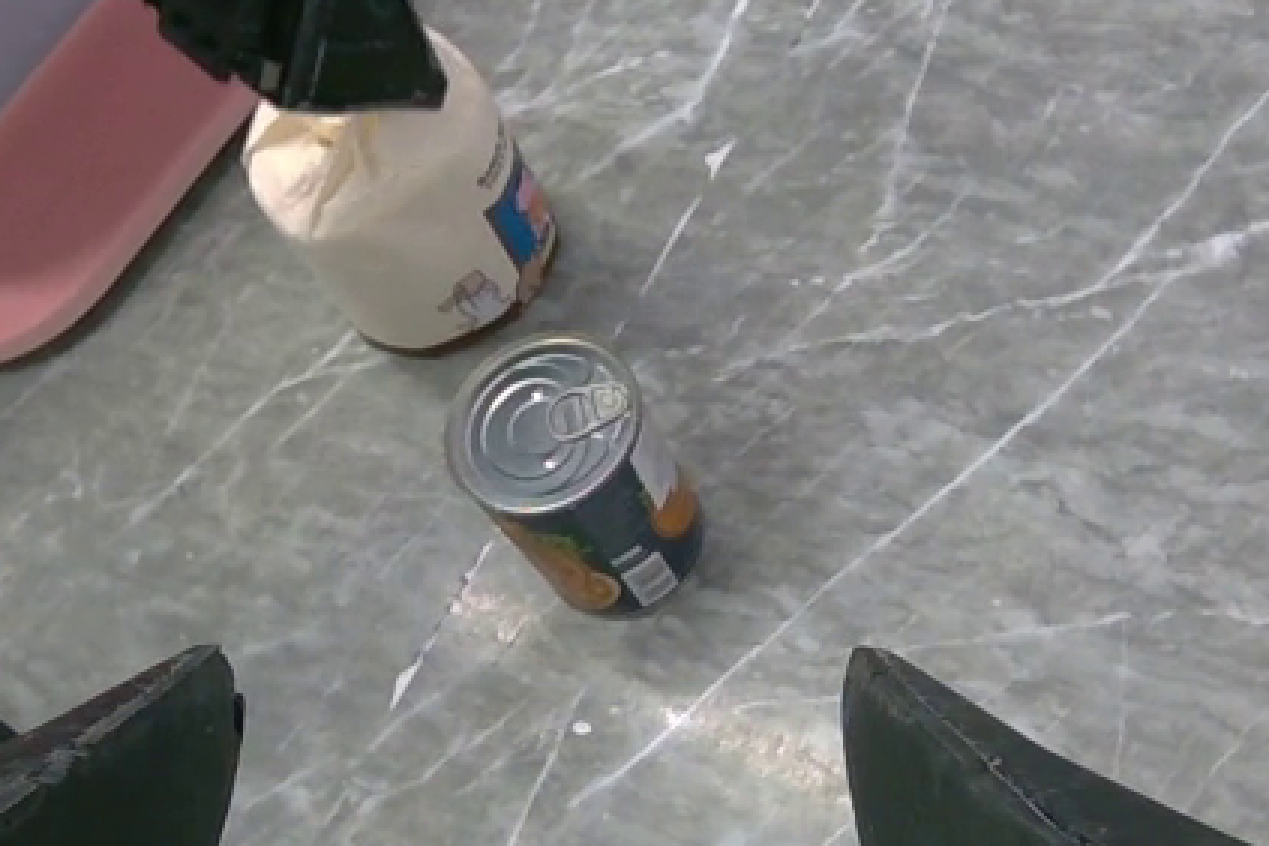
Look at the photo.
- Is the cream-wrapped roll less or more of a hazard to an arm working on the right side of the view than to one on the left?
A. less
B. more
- A
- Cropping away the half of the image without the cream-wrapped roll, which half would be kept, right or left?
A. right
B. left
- B
